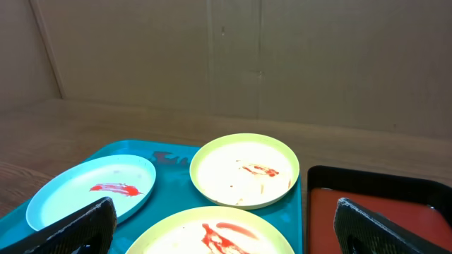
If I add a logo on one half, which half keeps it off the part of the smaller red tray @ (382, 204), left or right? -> Left.
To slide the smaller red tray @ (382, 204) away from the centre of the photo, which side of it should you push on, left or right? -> Left.
